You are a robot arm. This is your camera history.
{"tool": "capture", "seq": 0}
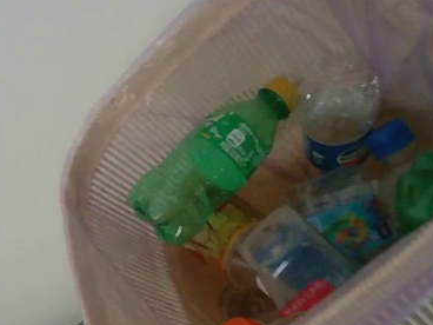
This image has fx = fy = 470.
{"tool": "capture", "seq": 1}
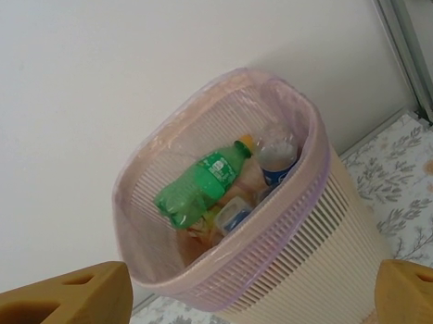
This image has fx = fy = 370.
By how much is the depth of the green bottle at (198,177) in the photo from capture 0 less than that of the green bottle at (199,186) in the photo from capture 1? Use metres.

0.118 meters.

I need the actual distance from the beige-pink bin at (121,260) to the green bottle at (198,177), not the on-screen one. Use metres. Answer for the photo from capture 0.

Approx. 0.086 meters.

